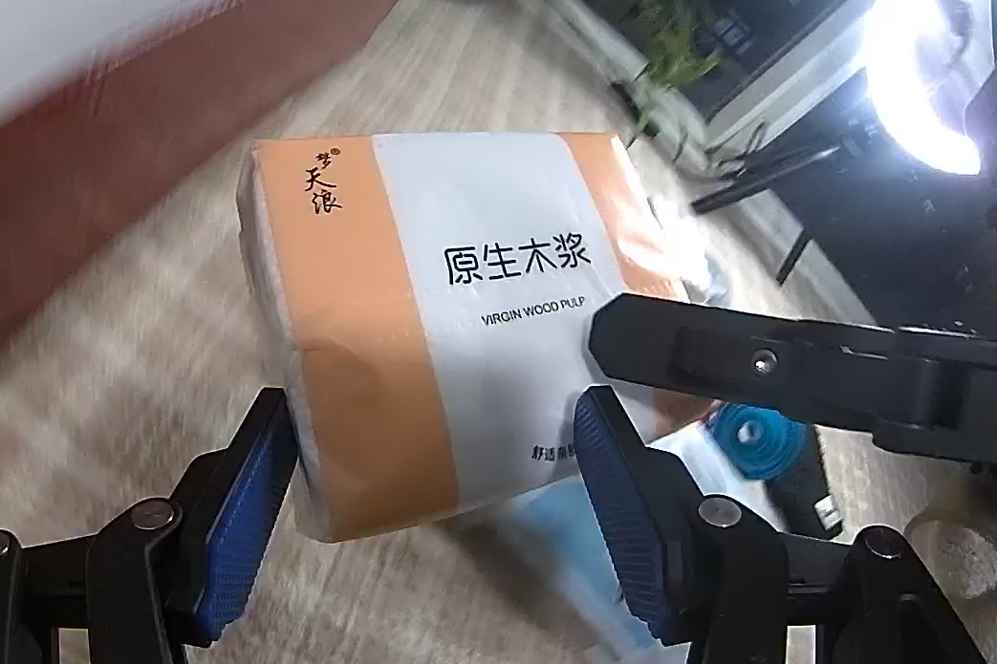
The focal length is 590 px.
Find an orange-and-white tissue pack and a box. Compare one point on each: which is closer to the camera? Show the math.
Orange-and-white tissue pack: pixel (427, 277), depth ~ 11.8 cm
Box: pixel (8, 10), depth ~ 20.1 cm
Depths: 11.8 < 20.1
Closer: orange-and-white tissue pack
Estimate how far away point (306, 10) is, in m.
0.196
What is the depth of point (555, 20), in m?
0.572
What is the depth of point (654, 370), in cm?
11.5
